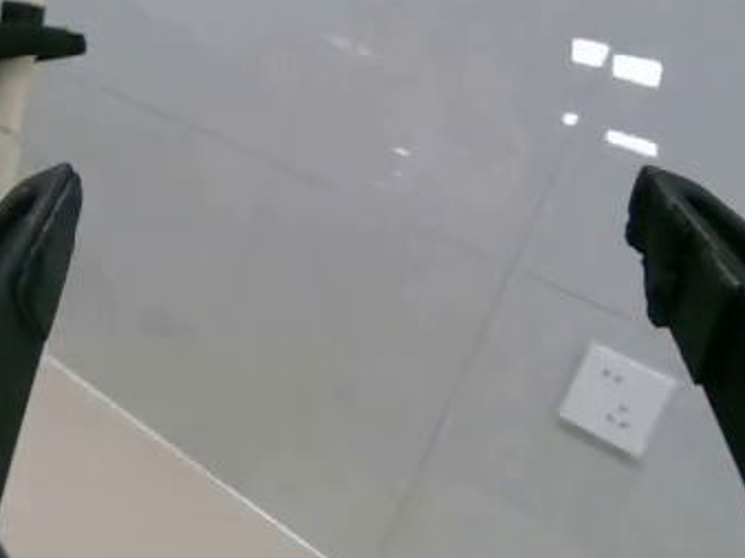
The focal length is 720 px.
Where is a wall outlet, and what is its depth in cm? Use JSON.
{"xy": [618, 393], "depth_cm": 73.6}
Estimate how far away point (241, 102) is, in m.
0.98
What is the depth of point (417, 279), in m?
0.84
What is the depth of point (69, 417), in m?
0.77
